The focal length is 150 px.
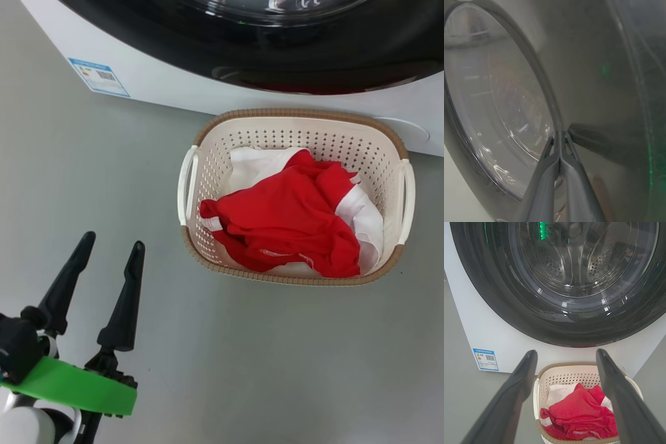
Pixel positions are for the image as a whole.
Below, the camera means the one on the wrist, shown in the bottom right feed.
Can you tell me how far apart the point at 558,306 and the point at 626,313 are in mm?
170

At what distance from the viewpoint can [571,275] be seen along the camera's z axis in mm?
358

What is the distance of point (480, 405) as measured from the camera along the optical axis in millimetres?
496

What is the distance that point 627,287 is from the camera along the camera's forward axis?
340mm

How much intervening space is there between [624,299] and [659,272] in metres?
0.087

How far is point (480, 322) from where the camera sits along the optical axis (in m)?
0.433

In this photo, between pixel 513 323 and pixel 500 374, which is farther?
pixel 500 374

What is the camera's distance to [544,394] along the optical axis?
47.2 centimetres

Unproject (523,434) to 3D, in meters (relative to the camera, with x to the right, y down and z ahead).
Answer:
(-0.088, 0.290, 0.433)

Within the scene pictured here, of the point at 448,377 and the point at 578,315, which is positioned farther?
the point at 448,377

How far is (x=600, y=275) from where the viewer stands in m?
0.349

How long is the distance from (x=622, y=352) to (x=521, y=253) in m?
0.401

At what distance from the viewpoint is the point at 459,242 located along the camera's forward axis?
10.82 inches

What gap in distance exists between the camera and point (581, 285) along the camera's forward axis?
1.217 ft

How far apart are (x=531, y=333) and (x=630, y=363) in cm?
35.1

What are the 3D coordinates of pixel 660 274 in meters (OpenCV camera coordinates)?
(0.215, -0.120, 0.285)

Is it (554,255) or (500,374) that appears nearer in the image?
(554,255)
